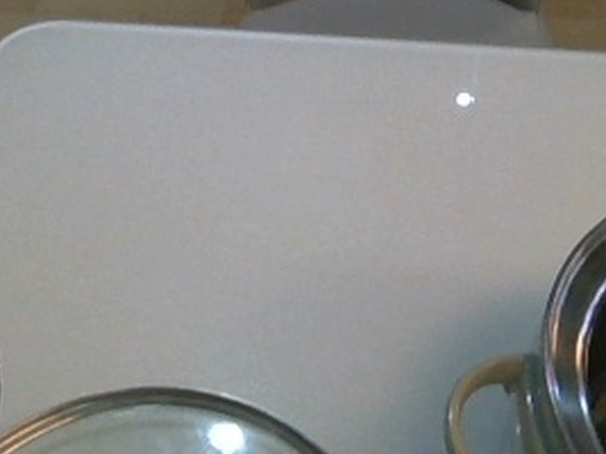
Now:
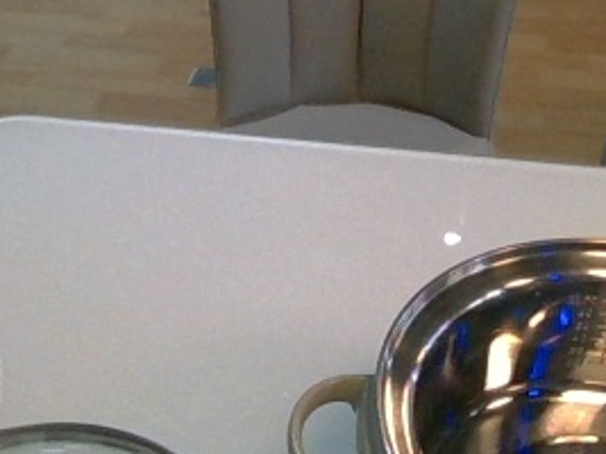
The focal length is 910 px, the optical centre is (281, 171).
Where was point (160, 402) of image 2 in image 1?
[250, 353]
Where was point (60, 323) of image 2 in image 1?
[128, 263]
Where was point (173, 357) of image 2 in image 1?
[257, 299]
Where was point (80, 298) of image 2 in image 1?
[146, 233]
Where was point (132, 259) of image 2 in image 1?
[197, 185]
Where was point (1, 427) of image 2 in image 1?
[81, 389]
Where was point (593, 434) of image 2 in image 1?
out of view
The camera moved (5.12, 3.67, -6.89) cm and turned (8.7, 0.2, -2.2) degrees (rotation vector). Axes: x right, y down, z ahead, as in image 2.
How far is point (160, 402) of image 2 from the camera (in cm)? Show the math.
Same point in image 1: (250, 353)
Lens distortion: small
Corrected for the turn = (250, 353) rotated by (-8.7, -0.2, 2.2) degrees = (235, 501)
Disparity in y = 501 - 402 = 99 px
Pixels from centre = 501 - 171 = 330 px
Depth = (focal length * move down - pixels from centre * move ahead) / disparity = (910 * 3.67 - 330 * (-6.89)) / 99 = (3339.7 - (-2273.7)) / 99 = 5613.4 / 99 = 56.7 cm
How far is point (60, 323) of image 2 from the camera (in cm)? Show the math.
Same point in image 1: (128, 263)
Lens distortion: small
Corrected for the turn = (128, 263) rotated by (-8.7, -0.2, 2.2) degrees = (114, 400)
Disparity in y = 400 - 323 = 77 px
Pixels from centre = 400 - 171 = 229 px
Depth = (focal length * move down - pixels from centre * move ahead) / disparity = (910 * 3.67 - 229 * (-6.89)) / 77 = (3339.7 - (-1577.81)) / 77 = 4917.51 / 77 = 63.9 cm
